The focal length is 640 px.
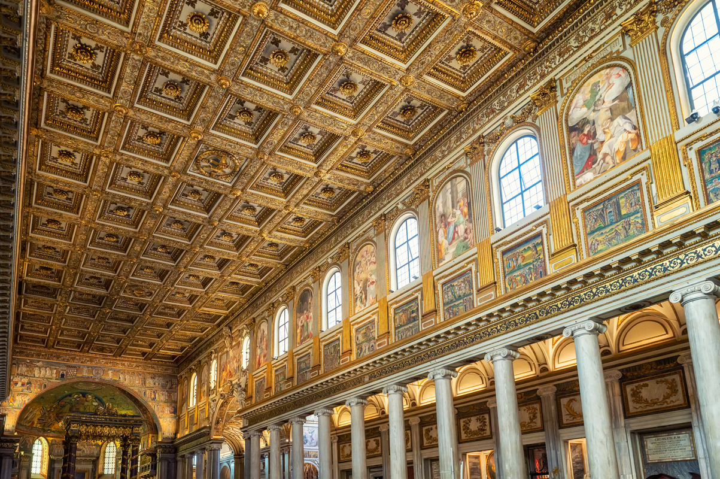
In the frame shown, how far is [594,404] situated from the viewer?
1207cm

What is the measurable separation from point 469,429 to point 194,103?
1294 cm

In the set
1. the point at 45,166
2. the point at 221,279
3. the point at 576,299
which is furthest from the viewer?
the point at 221,279

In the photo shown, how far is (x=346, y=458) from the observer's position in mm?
26266

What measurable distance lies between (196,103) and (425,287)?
7819 mm

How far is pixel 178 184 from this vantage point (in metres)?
20.4

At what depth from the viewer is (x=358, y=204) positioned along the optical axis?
864 inches

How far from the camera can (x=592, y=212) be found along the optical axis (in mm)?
12852

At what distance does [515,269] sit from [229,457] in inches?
1241

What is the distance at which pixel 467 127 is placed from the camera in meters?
17.1

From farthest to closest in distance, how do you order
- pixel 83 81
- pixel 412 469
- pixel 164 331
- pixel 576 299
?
pixel 164 331 → pixel 412 469 → pixel 83 81 → pixel 576 299

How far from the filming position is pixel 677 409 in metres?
14.4

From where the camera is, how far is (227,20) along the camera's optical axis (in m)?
14.0

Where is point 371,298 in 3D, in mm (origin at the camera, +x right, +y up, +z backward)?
(381, -1875, -20344)

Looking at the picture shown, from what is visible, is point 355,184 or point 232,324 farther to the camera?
point 232,324

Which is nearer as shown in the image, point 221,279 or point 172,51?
point 172,51

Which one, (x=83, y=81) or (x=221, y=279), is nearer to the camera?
(x=83, y=81)

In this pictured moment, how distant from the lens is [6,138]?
11.3 metres

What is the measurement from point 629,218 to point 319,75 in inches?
311

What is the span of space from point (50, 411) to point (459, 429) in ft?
93.9

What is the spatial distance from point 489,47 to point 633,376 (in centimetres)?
866

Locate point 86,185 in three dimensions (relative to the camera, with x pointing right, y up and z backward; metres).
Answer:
(-8.62, 1.69, -20.16)

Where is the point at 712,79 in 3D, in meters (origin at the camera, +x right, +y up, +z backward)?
(6.25, 2.83, -11.34)
